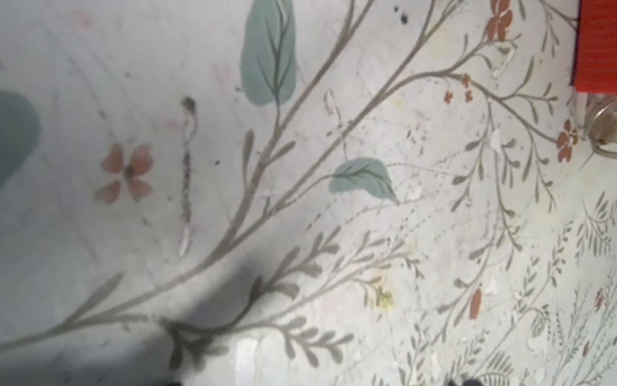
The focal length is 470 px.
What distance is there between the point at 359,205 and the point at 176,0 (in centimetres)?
6.6

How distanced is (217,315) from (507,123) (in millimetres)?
118

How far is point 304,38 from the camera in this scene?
0.10 metres

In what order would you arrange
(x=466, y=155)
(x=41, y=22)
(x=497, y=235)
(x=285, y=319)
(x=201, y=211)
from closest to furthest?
(x=41, y=22) < (x=201, y=211) < (x=285, y=319) < (x=466, y=155) < (x=497, y=235)

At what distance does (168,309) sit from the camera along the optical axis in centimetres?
9.7

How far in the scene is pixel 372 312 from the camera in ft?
0.45

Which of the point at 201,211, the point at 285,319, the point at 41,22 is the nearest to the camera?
the point at 41,22

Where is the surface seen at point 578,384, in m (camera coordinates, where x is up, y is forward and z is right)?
(-0.093, 0.258, 0.143)

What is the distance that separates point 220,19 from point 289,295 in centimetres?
6.2

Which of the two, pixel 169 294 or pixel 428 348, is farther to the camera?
pixel 428 348

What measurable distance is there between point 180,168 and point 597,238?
22.9cm

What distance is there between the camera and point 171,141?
8.9 cm

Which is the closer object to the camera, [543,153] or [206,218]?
[206,218]

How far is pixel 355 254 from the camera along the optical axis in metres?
0.13

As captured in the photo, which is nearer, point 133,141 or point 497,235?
point 133,141

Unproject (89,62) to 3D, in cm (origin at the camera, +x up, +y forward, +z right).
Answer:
(2.0, 7.7, -3.6)

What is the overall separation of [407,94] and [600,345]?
222 millimetres

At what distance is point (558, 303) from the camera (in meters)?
0.22

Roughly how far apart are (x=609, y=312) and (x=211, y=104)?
0.894 ft

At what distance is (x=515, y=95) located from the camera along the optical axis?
6.47 inches

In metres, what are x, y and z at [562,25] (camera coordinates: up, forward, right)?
(0.061, 0.176, 0.099)

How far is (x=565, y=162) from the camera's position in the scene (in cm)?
20.0

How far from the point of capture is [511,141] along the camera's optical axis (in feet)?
0.55
